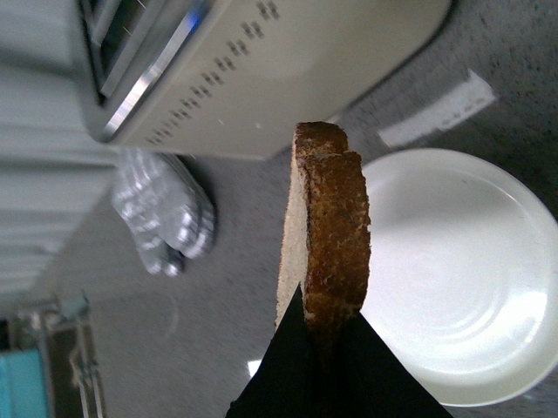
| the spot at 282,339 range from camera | 7 cm |
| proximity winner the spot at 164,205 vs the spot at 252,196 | the spot at 252,196 |
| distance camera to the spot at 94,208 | 77 cm |
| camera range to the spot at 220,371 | 46 cm |
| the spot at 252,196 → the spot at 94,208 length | 52 cm |
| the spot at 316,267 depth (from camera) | 8 cm |
